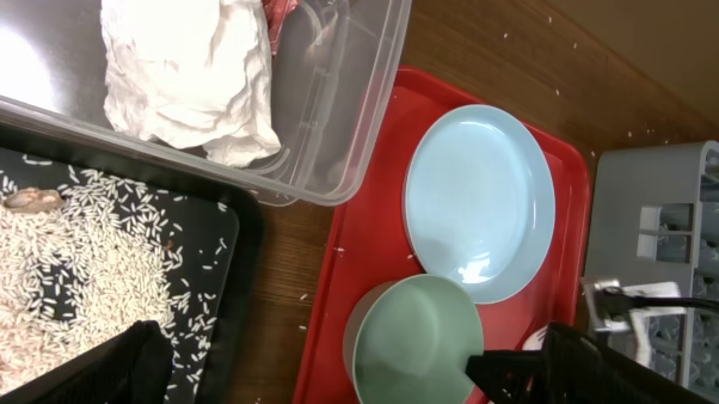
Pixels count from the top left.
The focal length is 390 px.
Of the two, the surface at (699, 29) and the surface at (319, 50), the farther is the surface at (699, 29).
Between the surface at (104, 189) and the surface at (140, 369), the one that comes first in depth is the surface at (140, 369).
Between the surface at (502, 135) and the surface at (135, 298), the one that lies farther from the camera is the surface at (502, 135).
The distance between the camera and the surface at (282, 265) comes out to 30 centimeters.
